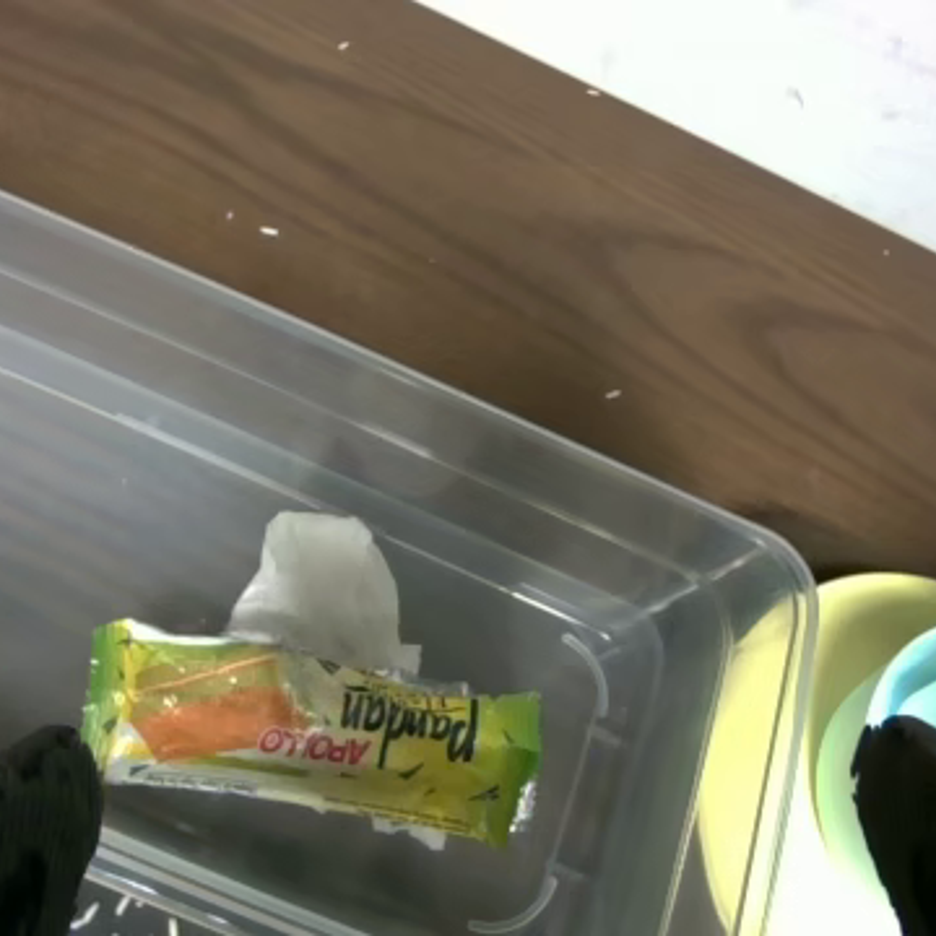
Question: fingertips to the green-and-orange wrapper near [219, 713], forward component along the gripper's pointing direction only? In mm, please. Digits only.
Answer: 116

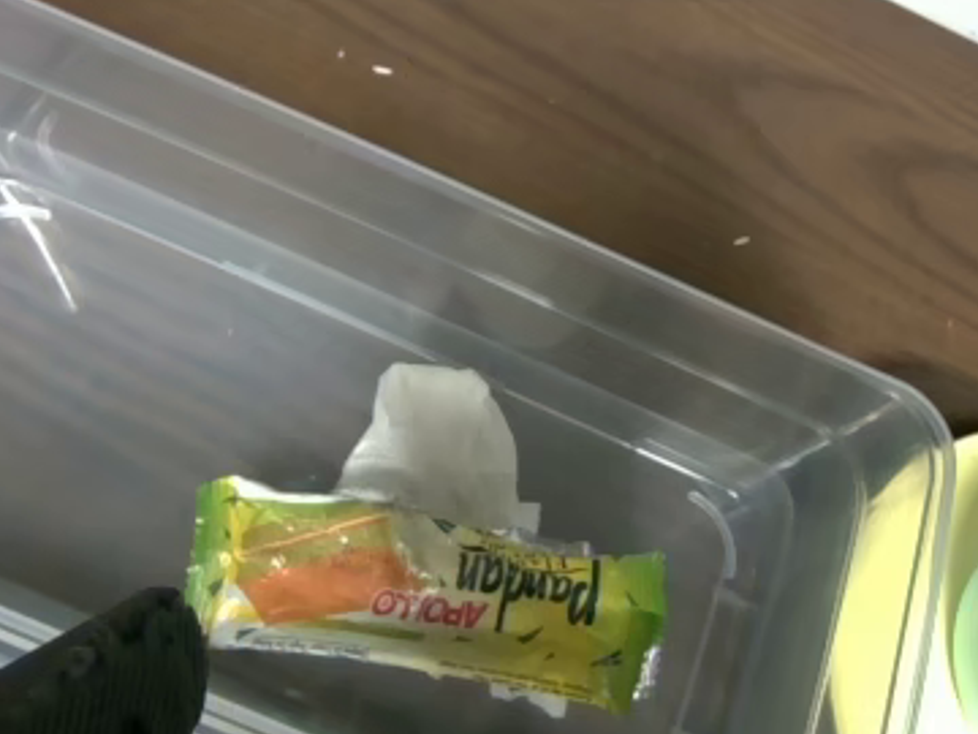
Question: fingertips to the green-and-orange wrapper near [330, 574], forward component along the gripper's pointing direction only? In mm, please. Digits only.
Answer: 116

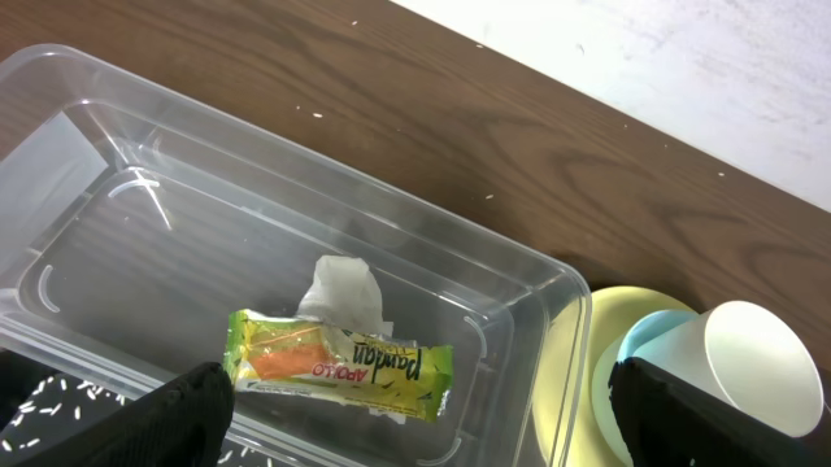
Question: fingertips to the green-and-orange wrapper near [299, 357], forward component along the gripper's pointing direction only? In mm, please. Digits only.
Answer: 116

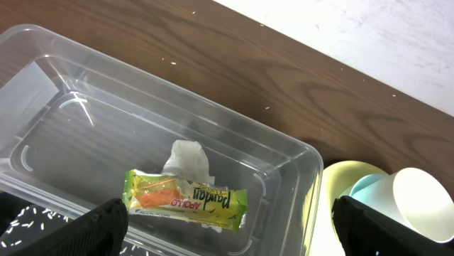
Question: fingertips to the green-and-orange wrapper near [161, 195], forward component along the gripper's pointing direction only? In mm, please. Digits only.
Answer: 115

